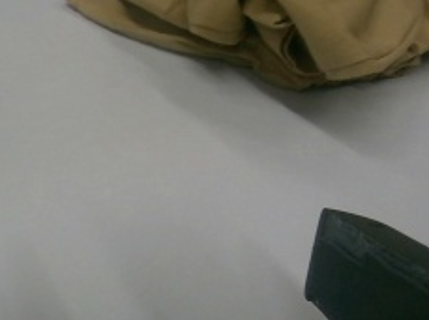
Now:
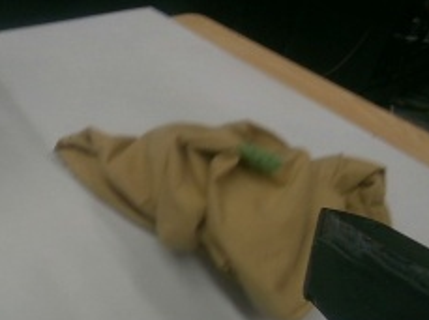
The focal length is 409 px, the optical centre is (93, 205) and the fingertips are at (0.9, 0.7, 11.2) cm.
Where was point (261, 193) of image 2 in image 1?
out of view
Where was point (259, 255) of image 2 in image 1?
out of view
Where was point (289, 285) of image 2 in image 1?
[365, 32]
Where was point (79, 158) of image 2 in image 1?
out of view
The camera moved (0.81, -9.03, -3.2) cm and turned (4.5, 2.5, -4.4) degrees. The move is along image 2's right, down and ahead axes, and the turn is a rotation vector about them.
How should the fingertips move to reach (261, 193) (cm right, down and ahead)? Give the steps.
Same point in image 1: out of view, so can't triangulate
Estimated depth ≈ 22.9 cm
Right of the camera = (x - centre x) · depth / focal length = (261 - 93) · 22.9 / 409 = 9.4 cm
Down from the camera = (y - centre y) · depth / focal length = (193 - 205) · 22.9 / 409 = -0.7 cm
Offset = (right, down, depth) - fingertips = (9.4, -0.7, 22.9) - (0.9, 0.7, 11.2) = (8.5, -1.4, 11.7) cm
Would the fingertips close on that exact spot? no
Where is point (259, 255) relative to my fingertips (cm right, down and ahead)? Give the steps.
Same point in image 1: out of view, so can't triangulate
Estimated depth ≈ 20.7 cm
Right of the camera = (x - centre x) · depth / focal length = (259 - 93) · 20.7 / 409 = 8.4 cm
Down from the camera = (y - centre y) · depth / focal length = (255 - 205) · 20.7 / 409 = 2.5 cm
Offset = (right, down, depth) - fingertips = (8.4, 2.5, 20.7) - (0.9, 0.7, 11.2) = (7.5, 1.8, 9.5) cm
Would the fingertips close on that exact spot? no
